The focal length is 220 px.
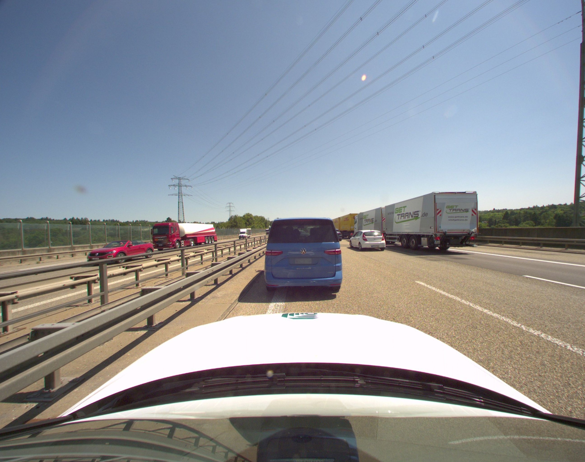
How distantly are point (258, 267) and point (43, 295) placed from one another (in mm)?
5687

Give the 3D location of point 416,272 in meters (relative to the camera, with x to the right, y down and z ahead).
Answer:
(4.17, 1.47, 7.63)

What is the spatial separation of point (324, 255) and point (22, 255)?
27.7 metres

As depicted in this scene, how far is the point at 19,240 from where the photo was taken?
61.0ft

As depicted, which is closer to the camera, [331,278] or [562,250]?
[331,278]

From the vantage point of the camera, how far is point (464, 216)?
12.8 meters

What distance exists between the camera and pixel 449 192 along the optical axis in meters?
12.9

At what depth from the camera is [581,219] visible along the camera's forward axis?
29.3 m

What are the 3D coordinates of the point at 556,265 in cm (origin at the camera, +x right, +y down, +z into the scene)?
(1001, 136, 842)

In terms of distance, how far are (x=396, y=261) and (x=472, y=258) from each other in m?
4.10

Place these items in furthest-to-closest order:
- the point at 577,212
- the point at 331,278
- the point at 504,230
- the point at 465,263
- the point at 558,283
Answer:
the point at 577,212
the point at 504,230
the point at 465,263
the point at 558,283
the point at 331,278

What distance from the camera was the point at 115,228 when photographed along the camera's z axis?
28.6m

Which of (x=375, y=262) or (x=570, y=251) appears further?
(x=570, y=251)

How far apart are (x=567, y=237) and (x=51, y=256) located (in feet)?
131

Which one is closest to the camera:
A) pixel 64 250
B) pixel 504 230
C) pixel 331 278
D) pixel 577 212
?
pixel 331 278

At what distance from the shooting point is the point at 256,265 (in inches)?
364

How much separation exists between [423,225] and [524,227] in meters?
9.16

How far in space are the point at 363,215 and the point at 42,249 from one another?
32441mm

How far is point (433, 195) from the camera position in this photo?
13.1 meters

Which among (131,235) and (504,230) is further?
(131,235)

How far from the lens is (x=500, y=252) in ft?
43.9

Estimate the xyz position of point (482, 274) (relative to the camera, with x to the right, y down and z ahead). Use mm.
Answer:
(5954, 1430, 7012)

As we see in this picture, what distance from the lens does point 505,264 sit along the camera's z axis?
8866 millimetres
